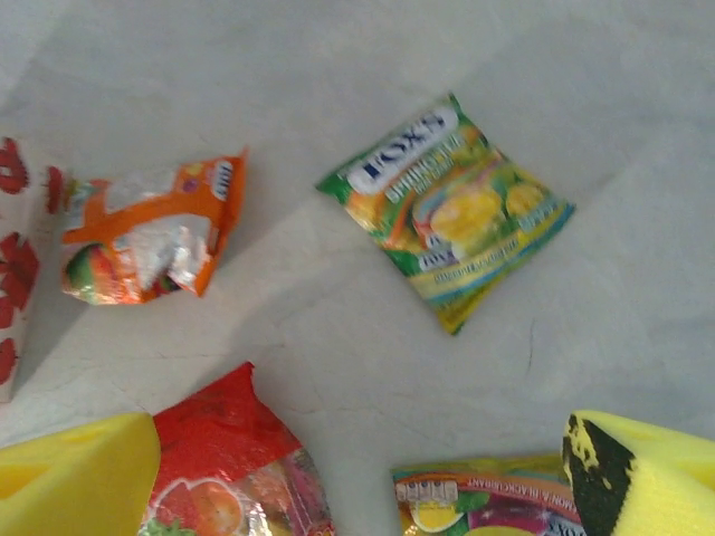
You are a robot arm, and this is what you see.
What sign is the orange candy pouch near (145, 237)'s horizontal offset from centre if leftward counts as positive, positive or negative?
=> positive
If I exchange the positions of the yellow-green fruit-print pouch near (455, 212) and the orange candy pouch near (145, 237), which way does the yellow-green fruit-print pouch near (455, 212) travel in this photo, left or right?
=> left
